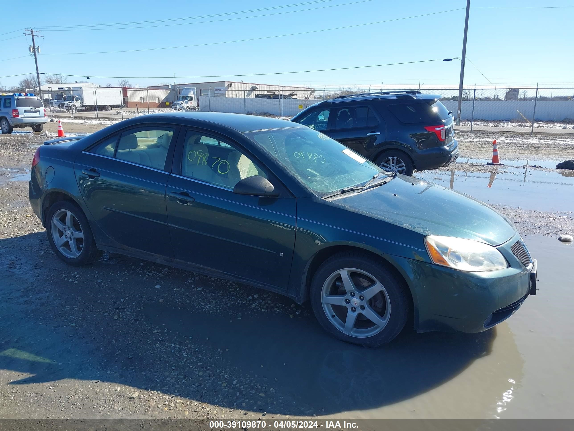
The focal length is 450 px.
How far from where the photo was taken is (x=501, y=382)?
3053 millimetres

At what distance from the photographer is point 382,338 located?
3.34m

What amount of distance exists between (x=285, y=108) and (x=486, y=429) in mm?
43808

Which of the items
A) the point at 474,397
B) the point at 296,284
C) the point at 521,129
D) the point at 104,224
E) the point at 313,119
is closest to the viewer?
the point at 474,397

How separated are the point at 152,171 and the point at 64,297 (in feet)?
4.68

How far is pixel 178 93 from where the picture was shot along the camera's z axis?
51906mm

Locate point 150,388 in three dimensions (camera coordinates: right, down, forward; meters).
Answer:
(-0.89, 1.13, 2.91)

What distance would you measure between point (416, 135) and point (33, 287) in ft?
23.1

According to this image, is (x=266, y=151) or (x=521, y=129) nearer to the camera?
(x=266, y=151)

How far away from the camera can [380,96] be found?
9.17m

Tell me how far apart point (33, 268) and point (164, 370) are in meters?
2.56

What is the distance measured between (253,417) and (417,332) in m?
1.38

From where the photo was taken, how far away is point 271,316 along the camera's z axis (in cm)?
389

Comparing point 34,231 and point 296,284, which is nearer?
point 296,284

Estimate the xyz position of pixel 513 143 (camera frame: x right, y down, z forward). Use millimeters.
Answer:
(9441, -2980, 18516)

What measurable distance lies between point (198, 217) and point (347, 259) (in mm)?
1372

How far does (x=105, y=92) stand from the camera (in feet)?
176

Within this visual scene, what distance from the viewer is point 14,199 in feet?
25.1

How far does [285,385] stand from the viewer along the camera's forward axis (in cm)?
298

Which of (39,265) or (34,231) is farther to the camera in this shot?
(34,231)

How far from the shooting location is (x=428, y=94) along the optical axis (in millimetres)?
9188

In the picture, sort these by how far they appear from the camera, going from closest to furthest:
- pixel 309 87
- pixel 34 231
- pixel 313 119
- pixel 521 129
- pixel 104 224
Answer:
pixel 104 224 → pixel 34 231 → pixel 313 119 → pixel 521 129 → pixel 309 87

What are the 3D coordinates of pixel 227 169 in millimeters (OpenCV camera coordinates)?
(-526, -407, 3939)
